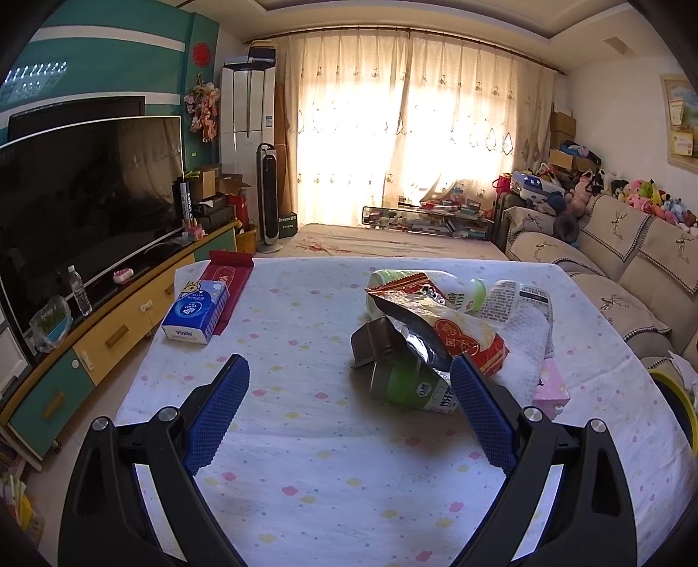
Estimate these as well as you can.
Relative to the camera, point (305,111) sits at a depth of 89.4 in.
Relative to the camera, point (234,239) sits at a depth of 76.6 in.
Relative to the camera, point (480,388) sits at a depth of 3.2 in.
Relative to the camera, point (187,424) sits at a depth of 2.5 in.
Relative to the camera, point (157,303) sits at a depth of 46.8 in.
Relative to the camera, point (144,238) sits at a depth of 51.6 in.
